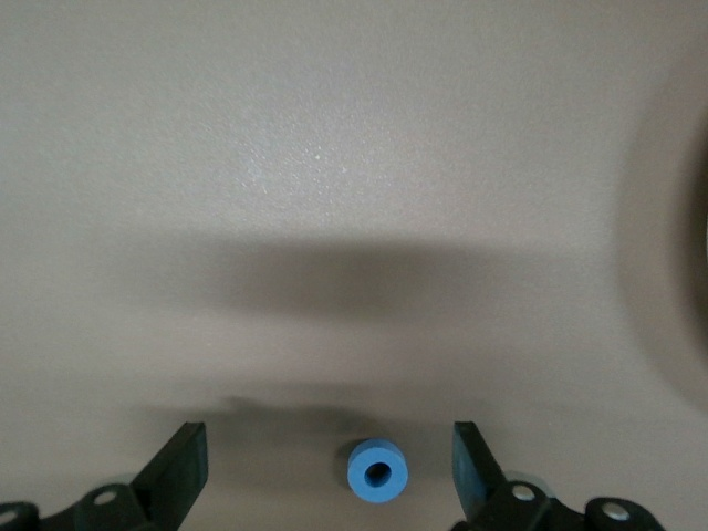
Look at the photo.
**Question:** Say which is more distant from the camera: the surface at 605,480 or the surface at 172,29.
**Answer:** surface at 605,480

**Question:** Kindly provide the distance between the surface at 198,374 and the surface at 172,29. Measure in cm. A rough figure will do. Number only.
**Answer:** 14

**Question:** Distance of the surface at 645,122 from the lens in cm? A rough figure will do. Number only.
**Answer:** 17

**Question:** I want to know how far the surface at 355,129 is from the camera. Measure in cm. A rough figure will do. Number only.
**Answer:** 17

**Question:** How far away from the viewer does the surface at 522,165 sit in cm? A rough figure will do. Number only.
**Answer:** 17

**Question:** Can you tell how far the surface at 441,81 is from the camera in cm? A rough figure will do. Number only.
**Answer:** 17

